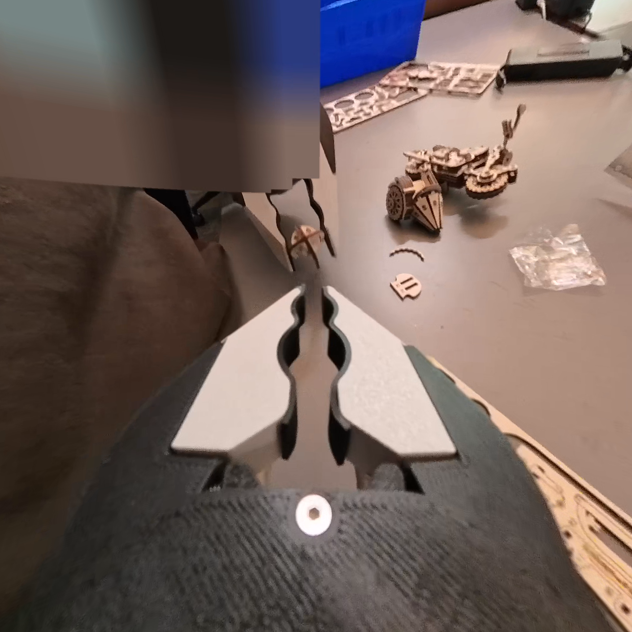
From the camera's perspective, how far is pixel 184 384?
0.080 meters

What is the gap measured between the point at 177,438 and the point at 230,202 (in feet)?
1.254

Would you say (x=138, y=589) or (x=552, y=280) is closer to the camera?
(x=138, y=589)

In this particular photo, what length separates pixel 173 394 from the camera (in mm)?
77

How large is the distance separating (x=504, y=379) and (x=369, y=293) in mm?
124

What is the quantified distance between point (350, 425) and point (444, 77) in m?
0.587

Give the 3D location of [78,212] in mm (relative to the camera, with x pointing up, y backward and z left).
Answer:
(65, -183, 150)

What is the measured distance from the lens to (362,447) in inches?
2.75

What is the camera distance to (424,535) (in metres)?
0.048

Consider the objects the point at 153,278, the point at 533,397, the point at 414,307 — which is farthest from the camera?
the point at 414,307

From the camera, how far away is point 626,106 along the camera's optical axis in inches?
13.40

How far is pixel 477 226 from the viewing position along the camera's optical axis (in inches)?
11.32

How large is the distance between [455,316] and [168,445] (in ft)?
0.760

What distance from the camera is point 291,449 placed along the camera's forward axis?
7.9 cm

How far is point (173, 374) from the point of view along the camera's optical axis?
20.5cm

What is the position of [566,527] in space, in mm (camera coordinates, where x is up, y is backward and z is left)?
(-115, -159, -136)

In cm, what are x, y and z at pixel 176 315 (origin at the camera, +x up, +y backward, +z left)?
(0.1, -22.1, 10.6)

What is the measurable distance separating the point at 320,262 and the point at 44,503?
0.843 ft

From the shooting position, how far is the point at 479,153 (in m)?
0.289

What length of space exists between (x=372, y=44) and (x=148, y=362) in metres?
0.607

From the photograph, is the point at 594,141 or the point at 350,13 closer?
the point at 594,141

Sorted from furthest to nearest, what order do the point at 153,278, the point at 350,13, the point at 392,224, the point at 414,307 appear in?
the point at 350,13 > the point at 392,224 > the point at 414,307 > the point at 153,278

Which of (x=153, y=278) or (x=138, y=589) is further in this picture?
(x=153, y=278)
